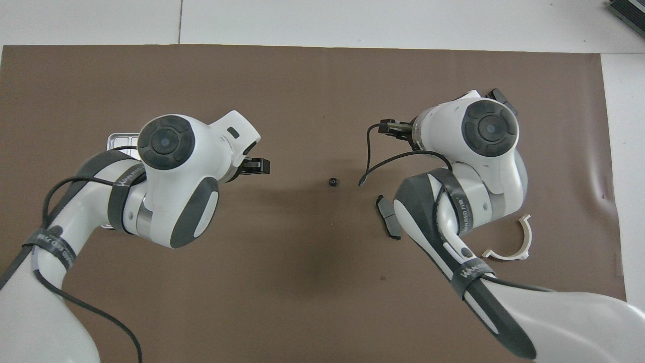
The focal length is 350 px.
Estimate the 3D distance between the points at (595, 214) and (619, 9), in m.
0.569
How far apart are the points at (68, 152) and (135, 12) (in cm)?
41.6
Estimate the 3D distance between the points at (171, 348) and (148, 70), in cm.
70.7
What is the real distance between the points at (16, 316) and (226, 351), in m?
0.558
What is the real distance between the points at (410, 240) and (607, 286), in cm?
49.6
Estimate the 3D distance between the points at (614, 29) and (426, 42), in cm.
51.6
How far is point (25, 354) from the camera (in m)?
0.315
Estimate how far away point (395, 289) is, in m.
0.848
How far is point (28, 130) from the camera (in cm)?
89.4
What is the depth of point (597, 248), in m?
0.861
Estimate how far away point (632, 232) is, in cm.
86.7
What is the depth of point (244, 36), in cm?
93.4
